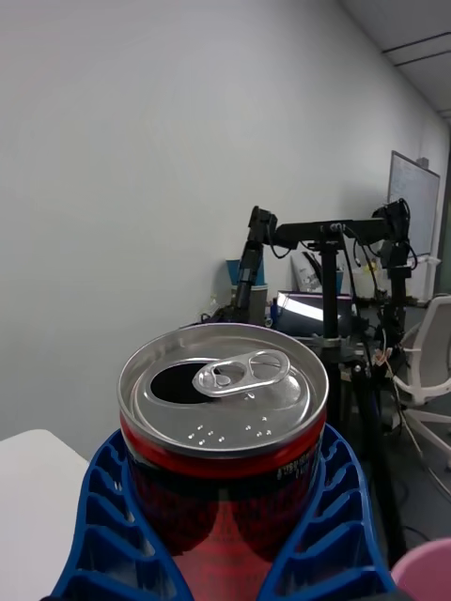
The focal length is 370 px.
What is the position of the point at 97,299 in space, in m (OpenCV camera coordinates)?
(-0.486, -0.018, 1.445)

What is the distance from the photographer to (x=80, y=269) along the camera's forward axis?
1.381 meters

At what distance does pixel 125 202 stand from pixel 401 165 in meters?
2.624

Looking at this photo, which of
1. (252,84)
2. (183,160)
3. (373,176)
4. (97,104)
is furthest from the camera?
(373,176)

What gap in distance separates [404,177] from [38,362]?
10.679ft

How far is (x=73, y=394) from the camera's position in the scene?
141.1cm

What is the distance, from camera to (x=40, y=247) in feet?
4.140

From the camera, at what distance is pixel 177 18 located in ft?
5.207

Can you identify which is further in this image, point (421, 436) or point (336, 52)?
point (336, 52)

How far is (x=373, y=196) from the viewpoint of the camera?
351.2 cm

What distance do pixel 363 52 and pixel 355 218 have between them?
135.8cm

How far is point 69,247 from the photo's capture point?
134.1 cm

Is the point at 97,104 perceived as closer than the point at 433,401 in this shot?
Yes

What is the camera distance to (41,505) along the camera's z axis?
1.832 ft

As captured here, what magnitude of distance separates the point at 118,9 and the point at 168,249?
3.060ft

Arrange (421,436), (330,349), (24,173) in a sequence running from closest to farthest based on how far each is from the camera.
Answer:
(330,349) → (24,173) → (421,436)

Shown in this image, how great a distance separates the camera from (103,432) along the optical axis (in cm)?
153.3

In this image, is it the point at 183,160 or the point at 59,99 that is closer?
the point at 59,99

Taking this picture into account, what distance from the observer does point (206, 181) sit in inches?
71.75

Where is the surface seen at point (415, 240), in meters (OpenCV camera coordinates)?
(2.018, -0.654, 3.814)

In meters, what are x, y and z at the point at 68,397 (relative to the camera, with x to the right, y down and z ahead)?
(-0.583, 0.358, 1.396)

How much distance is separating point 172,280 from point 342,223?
3.614ft

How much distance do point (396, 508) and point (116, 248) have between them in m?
1.254
